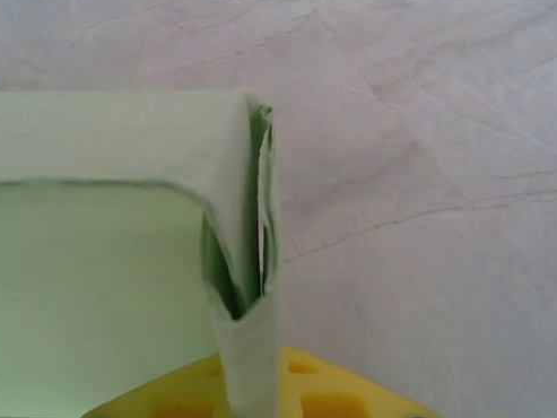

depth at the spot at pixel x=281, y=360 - 8.3cm
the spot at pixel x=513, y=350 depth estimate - 12.8cm
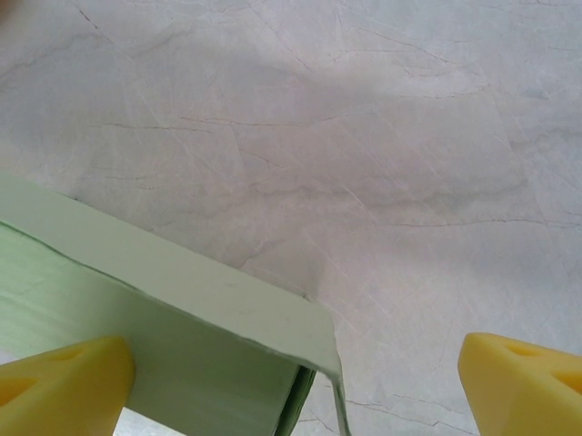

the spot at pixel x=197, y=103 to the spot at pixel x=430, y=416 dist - 21.5cm
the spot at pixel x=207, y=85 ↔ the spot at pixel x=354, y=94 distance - 8.7cm
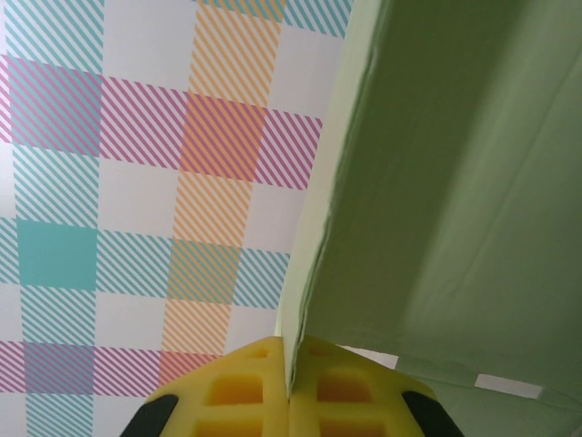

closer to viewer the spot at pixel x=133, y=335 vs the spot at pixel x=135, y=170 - the spot at pixel x=135, y=170
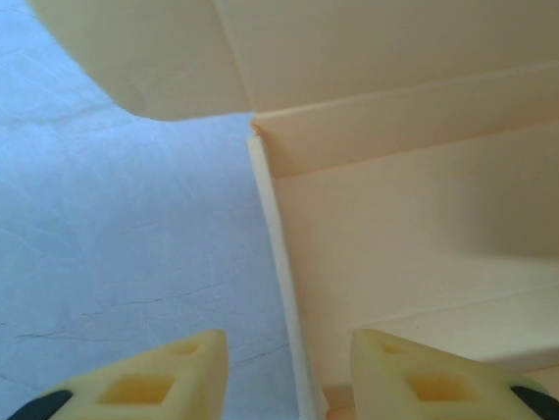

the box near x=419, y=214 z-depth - 16.8cm
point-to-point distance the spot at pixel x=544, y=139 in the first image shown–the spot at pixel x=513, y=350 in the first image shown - 6.4cm
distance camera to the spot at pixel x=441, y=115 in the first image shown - 14.5cm
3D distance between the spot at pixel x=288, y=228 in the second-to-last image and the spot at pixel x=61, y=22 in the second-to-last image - 32.3cm
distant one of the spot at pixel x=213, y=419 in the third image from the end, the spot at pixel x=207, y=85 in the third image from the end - the spot at pixel x=207, y=85 in the third image from the end
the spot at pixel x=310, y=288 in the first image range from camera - 13.5cm
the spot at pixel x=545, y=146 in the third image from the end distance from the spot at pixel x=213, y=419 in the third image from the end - 21.9cm
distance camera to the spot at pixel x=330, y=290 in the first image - 13.5cm
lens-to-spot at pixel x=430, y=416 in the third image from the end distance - 18.4cm
